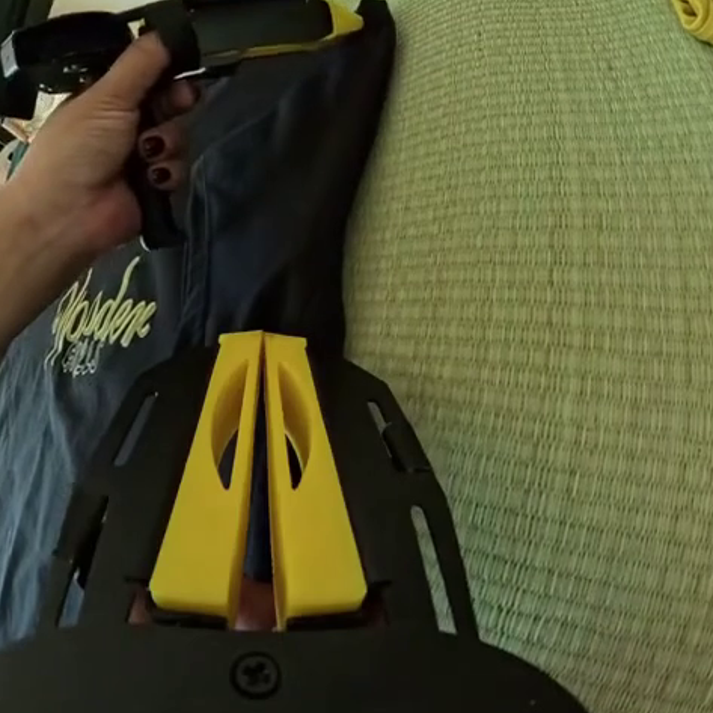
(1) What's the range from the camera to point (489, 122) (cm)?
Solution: 16.3 cm or so.
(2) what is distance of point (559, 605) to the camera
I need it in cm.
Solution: 10.3 cm, roughly.
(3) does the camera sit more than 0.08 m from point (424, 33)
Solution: yep
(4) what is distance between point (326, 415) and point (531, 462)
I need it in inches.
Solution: It's about 2.7 in.
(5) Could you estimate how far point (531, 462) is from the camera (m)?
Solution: The camera is 0.121 m from point (531, 462).
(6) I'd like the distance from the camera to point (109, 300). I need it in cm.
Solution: Looks like 28.8 cm.
